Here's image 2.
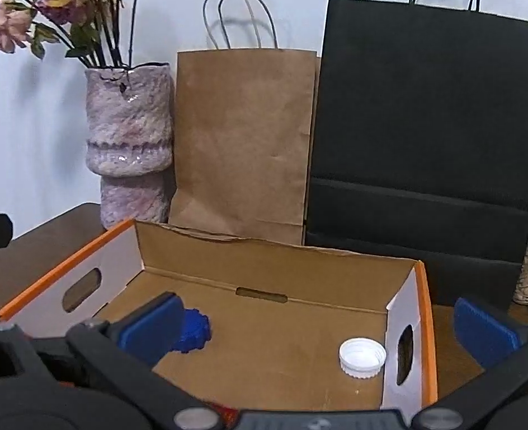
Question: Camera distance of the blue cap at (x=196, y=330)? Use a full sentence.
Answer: The distance from the camera to the blue cap at (x=196, y=330) is 376 mm.

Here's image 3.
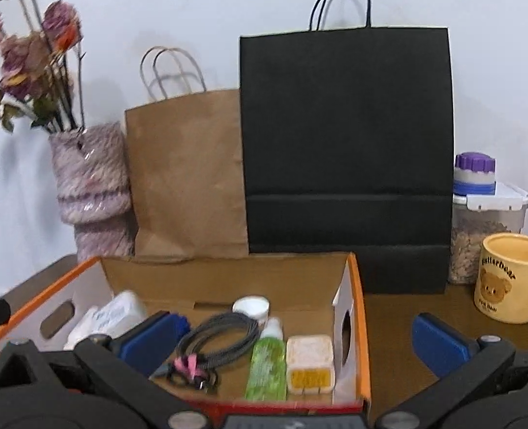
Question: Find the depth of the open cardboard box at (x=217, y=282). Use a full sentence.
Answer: The distance between the lens and the open cardboard box at (x=217, y=282) is 429 mm.

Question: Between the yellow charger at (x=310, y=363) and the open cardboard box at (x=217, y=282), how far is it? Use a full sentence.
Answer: Between the open cardboard box at (x=217, y=282) and the yellow charger at (x=310, y=363), the distance is 185 mm.

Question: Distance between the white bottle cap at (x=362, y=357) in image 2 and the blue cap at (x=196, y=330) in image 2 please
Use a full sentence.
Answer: The distance separating the white bottle cap at (x=362, y=357) in image 2 and the blue cap at (x=196, y=330) in image 2 is roughly 152 mm.

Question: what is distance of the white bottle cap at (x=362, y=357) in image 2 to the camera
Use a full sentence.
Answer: The camera depth at the white bottle cap at (x=362, y=357) in image 2 is 343 mm.

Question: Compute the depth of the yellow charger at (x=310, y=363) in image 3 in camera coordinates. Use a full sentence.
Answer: The camera sees the yellow charger at (x=310, y=363) in image 3 at a depth of 273 mm.

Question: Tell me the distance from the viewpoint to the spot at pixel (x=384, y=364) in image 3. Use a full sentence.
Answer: The camera is separated from the spot at pixel (x=384, y=364) in image 3 by 305 mm.

